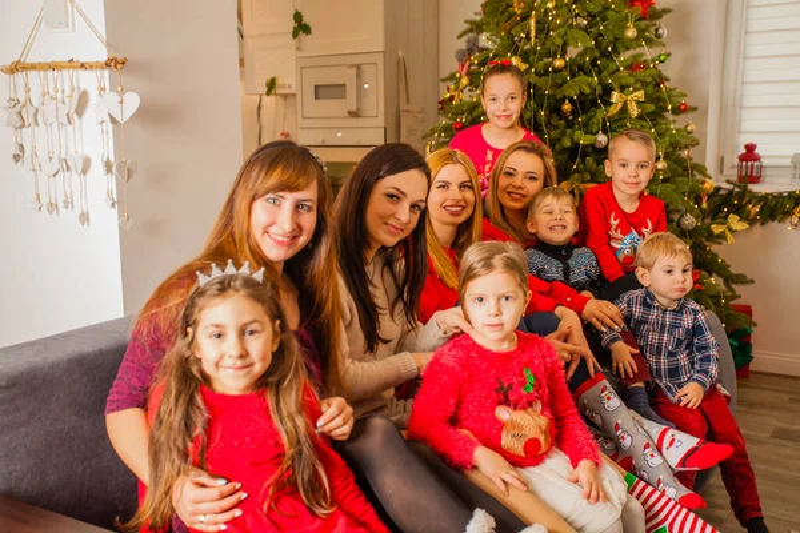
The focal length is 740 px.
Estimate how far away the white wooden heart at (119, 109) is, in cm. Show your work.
Opposite edges: (102, 101), (140, 101)
Actual size: about 11.0 cm
Size in the image = 140 - 102 = 38 px
Depth = focal length * actual size / size in the image = 740 * 11.0 / 38 = 214.2 cm
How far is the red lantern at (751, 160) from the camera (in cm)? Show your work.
Opposite edges: (750, 142), (749, 184)
Actual size: about 23.3 cm
Size in the image = sqrt((750 - 749)^2 + (184 - 142)^2) = 42 px
Depth = focal length * actual size / size in the image = 740 * 23.3 / 42 = 410.5 cm
